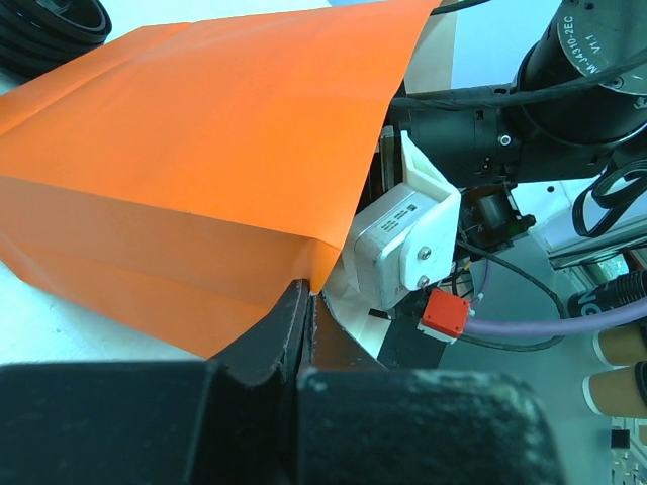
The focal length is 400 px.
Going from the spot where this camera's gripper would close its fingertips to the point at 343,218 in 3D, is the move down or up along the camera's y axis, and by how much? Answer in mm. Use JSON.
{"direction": "up", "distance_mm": 26}

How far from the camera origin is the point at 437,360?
49.9 cm

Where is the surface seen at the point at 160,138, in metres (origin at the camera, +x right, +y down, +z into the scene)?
(-0.073, -0.049, 0.180)

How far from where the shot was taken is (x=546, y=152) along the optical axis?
0.198 m

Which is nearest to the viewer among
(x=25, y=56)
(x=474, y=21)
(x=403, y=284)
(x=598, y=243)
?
(x=403, y=284)

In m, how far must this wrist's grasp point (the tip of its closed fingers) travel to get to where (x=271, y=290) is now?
0.015

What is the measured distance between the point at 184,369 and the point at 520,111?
8.20 inches

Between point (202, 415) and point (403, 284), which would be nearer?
point (202, 415)

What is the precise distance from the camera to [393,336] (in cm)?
47.3

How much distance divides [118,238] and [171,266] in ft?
0.096

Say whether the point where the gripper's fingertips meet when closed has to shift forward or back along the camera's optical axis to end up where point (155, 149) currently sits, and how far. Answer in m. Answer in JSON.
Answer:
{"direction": "forward", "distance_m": 0.027}

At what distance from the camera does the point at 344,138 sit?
151 mm

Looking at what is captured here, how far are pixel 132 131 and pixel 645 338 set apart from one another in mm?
801

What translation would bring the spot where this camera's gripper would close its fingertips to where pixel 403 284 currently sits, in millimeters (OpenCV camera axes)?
(38, -2, 12)

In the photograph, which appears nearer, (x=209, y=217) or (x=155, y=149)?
(x=209, y=217)

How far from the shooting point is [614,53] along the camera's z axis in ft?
0.512

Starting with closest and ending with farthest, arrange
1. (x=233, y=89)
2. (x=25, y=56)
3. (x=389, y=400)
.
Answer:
(x=389, y=400) → (x=233, y=89) → (x=25, y=56)

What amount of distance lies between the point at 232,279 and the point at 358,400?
13.5cm

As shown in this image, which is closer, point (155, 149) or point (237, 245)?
point (237, 245)

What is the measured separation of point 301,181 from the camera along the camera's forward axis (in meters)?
0.144

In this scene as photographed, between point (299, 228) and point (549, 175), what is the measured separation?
157mm

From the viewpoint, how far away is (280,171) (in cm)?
14.9

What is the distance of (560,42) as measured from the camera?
0.161 meters

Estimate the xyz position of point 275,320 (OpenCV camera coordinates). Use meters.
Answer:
(-0.012, 0.019, 0.103)

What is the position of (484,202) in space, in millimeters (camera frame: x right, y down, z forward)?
(184, -50, 446)

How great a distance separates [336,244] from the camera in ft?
0.418

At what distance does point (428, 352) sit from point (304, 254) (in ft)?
1.337
